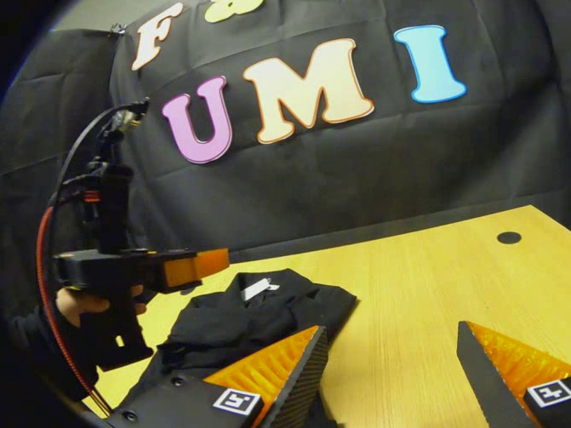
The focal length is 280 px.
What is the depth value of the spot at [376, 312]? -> 15.3 inches
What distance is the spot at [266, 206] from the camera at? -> 37.8 inches
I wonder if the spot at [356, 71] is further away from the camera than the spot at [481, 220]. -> yep
